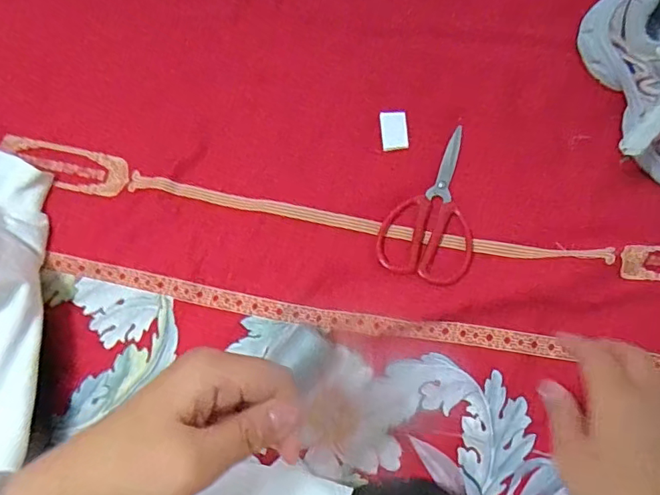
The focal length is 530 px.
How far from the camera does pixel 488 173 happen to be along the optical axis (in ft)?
1.543

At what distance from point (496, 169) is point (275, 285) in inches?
8.80

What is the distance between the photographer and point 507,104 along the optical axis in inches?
18.55

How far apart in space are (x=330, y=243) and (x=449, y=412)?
0.567 ft

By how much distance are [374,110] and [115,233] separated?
10.27 inches

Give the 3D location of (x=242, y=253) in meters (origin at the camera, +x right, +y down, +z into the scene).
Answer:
(-0.077, 0.005, 0.476)

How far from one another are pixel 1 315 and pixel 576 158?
49.3 cm

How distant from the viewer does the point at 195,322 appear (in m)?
0.470

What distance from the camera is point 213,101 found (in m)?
0.529

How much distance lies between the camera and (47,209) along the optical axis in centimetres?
50.2

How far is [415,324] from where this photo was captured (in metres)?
0.439

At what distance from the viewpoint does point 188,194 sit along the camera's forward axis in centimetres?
48.9

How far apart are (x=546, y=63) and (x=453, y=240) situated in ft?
0.611

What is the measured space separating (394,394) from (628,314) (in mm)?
202

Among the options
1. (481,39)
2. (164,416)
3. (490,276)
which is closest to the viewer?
(164,416)

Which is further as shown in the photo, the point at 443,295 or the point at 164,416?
the point at 443,295

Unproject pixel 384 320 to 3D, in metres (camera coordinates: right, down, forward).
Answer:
(0.046, 0.061, 0.440)

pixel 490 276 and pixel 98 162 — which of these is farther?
pixel 98 162

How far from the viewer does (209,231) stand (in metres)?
0.480

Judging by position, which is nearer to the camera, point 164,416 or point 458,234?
point 164,416

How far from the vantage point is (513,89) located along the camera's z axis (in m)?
0.472

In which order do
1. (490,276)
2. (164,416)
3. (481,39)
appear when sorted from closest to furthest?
1. (164,416)
2. (490,276)
3. (481,39)

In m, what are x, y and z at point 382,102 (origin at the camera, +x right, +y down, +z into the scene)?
(0.048, -0.134, 0.488)
